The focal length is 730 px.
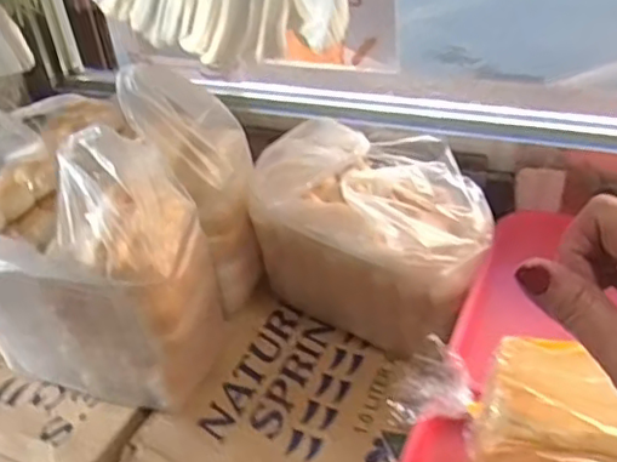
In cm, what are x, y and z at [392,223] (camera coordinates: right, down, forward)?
(8.5, -0.7, 73.5)

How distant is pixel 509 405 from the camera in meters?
0.54

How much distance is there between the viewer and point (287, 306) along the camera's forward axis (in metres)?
0.93

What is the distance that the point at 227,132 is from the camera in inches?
33.54

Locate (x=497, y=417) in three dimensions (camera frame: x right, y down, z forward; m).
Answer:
(0.141, 0.140, 0.543)

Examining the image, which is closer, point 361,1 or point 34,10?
point 361,1

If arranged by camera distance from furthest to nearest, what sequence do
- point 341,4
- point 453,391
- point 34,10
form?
1. point 34,10
2. point 341,4
3. point 453,391

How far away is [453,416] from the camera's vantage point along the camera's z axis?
62.5cm

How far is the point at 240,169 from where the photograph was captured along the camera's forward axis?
0.84 m

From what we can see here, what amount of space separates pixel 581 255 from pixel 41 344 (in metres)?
0.65

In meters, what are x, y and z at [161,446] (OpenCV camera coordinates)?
(-0.155, 0.228, 0.766)

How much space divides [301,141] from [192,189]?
0.13 meters

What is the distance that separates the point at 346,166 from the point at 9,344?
428 millimetres

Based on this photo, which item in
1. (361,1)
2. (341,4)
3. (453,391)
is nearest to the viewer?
(453,391)

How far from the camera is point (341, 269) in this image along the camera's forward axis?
82.4cm

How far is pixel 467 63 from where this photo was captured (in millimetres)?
2853

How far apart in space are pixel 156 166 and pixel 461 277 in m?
0.34

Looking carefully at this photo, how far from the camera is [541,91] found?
1039 millimetres

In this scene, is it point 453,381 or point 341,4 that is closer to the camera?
point 453,381

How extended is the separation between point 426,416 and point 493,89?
61.1 cm

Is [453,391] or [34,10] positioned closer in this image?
[453,391]

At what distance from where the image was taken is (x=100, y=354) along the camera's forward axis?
0.77 m

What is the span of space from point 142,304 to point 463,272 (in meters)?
0.33
